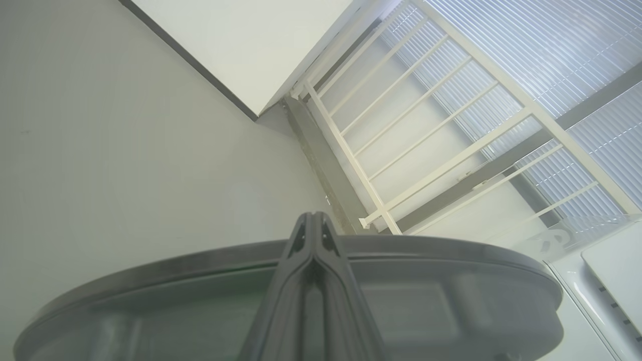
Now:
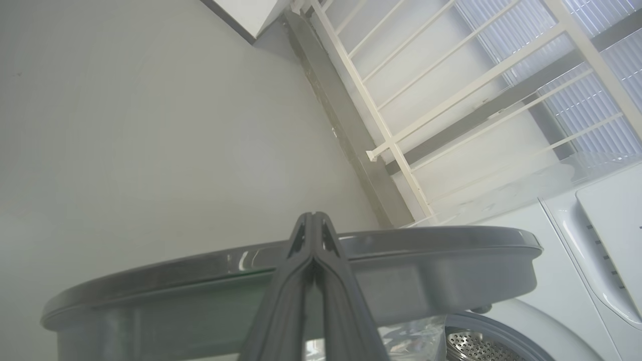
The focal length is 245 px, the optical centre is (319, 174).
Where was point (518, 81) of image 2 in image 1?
[496, 156]
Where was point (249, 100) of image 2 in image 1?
[246, 169]
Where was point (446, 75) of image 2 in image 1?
[430, 151]
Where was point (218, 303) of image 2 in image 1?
moved
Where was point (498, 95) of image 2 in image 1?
[479, 168]
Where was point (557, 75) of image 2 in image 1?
[530, 150]
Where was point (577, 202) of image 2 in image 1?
[584, 263]
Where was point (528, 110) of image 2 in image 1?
[509, 181]
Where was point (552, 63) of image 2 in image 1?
[524, 141]
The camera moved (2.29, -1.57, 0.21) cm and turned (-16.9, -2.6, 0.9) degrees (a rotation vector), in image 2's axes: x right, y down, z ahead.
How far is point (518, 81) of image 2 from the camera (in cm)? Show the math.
In image 1: (496, 156)
Lens distortion: small
Corrected for the turn = (496, 156) rotated by (16.9, 2.6, -0.9) degrees = (526, 74)
Parallax in x = 526 - 518 = 8 px, too small to triangulate
Depth ≈ 85.6 cm
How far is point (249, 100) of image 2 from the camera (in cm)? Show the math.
In image 1: (246, 169)
Lens distortion: small
Corrected for the turn = (246, 169) rotated by (16.9, 2.6, -0.9) degrees = (254, 96)
Parallax in x = 254 - 249 = 5 px, too small to triangulate
Depth ≈ 95.2 cm
